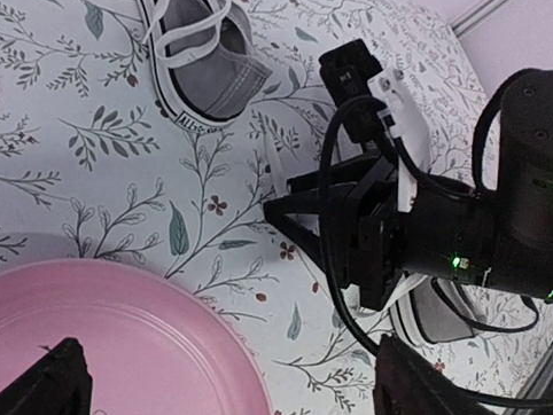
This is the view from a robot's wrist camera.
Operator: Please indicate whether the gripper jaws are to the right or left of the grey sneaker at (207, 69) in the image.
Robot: Right
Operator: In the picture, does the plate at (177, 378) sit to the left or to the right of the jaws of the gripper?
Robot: Left
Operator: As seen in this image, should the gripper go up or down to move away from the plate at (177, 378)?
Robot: Up
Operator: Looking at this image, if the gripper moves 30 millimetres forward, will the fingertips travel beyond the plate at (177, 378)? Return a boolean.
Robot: False
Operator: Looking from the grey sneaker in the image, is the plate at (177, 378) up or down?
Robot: Down
